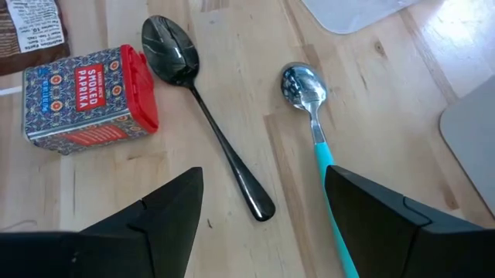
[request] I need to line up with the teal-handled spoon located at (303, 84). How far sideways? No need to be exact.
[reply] Right by 4 centimetres.
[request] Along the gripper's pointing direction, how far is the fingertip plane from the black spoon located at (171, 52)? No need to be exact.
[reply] 13 centimetres.
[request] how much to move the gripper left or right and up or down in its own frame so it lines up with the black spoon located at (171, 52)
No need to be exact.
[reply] Left by 8 centimetres; up by 5 centimetres.
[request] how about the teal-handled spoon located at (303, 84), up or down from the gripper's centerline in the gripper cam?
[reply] Up.
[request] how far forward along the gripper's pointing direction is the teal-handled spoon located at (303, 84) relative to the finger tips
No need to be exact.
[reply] 13 centimetres.
